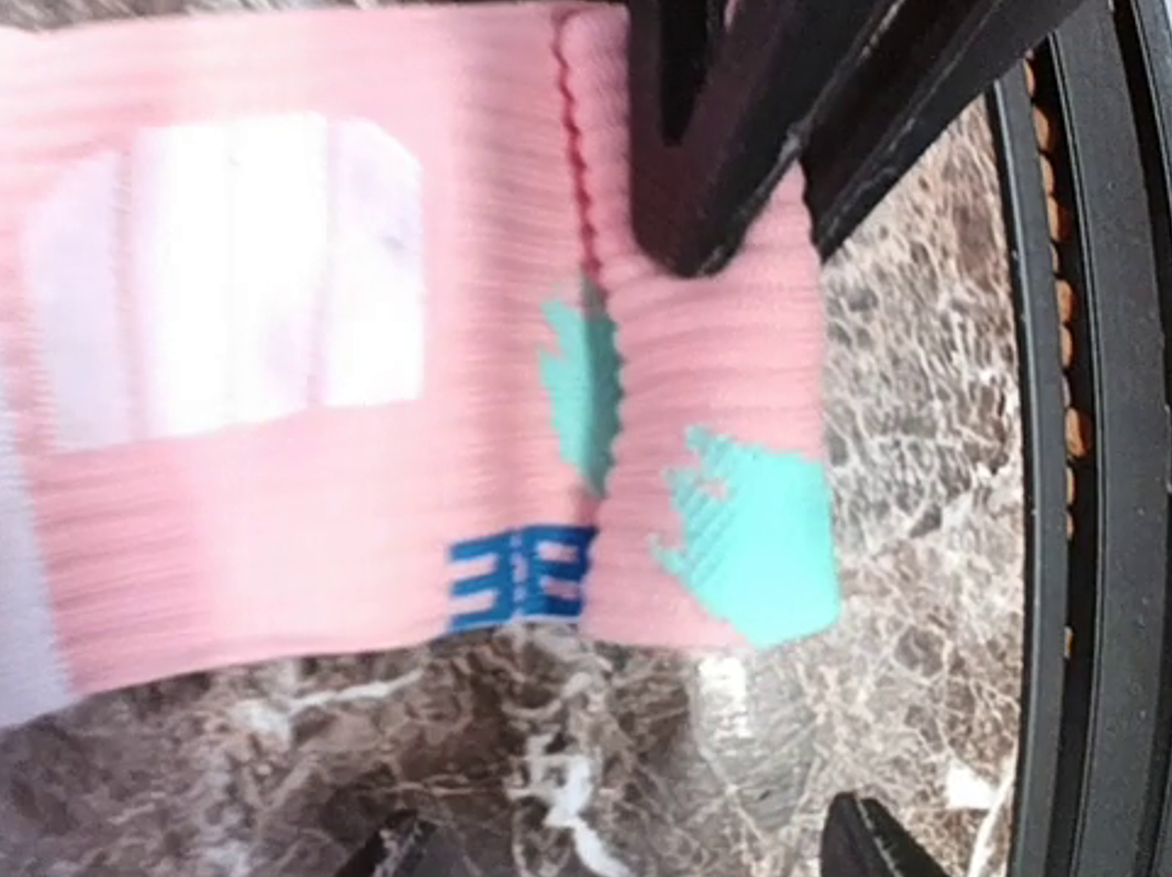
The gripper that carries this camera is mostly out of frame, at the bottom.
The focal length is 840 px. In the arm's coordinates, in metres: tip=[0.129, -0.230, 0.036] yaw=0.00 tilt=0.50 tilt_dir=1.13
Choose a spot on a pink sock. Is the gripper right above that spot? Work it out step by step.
Pink sock: at (235, 300)
Going straight down, the gripper lands at: (598, 767)
Offset right in the picture ≈ -0.046 m
Offset up in the picture ≈ 0.068 m
Picture right, in the arm's axes = (cos(yaw), sin(yaw)) = (cos(0.00), sin(0.00)) = (1.000, 0.000)
Picture up, in the arm's axes = (-sin(yaw), cos(yaw)) = (0.000, 1.000)
Move = offset right × picture right + offset up × picture up = -0.046 × (1.000, 0.000) + 0.068 × (0.000, 1.000) = (-0.046, 0.068) m
New position = tip + move = (0.129, -0.230) + (-0.046, 0.068) = (0.083, -0.162) m
Length of the move = √((-0.046)² + 0.068²) = 0.082 m
Lined up (within 0.02 m)? 0.082 ≥ 0.02, so no
